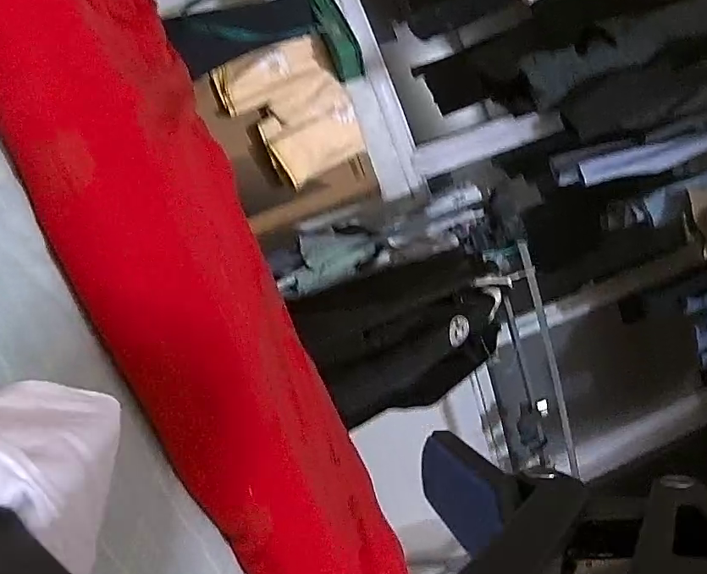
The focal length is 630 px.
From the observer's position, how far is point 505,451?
2684mm

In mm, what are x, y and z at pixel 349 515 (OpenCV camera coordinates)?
(0, 285, 755)

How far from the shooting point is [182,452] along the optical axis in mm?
533

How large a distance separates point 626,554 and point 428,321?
4.728 feet

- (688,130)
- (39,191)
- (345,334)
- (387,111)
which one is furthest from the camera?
(387,111)

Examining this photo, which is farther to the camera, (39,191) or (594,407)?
(594,407)

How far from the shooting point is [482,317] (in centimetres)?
157.2

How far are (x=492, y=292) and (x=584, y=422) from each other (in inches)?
57.74

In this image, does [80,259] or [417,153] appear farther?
[417,153]

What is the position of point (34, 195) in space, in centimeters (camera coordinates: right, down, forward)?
(-24.7, -7.2, 44.3)

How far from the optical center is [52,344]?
41.1 centimetres

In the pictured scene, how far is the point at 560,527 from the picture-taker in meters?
0.082

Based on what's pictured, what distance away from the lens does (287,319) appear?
2.969ft

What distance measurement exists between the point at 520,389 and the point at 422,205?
0.965 m

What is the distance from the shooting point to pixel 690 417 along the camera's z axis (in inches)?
109.04

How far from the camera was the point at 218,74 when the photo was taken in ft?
5.074

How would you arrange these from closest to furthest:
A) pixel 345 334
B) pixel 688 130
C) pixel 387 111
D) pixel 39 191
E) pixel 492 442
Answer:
1. pixel 39 191
2. pixel 345 334
3. pixel 688 130
4. pixel 387 111
5. pixel 492 442

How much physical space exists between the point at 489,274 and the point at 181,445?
123.1 centimetres

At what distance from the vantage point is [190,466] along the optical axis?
54.1cm

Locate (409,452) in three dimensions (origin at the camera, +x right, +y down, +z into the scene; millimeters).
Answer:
(247, 700, 2615)

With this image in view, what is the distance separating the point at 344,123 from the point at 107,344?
1247mm

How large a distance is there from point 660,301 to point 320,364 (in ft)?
4.272

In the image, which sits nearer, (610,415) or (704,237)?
(704,237)
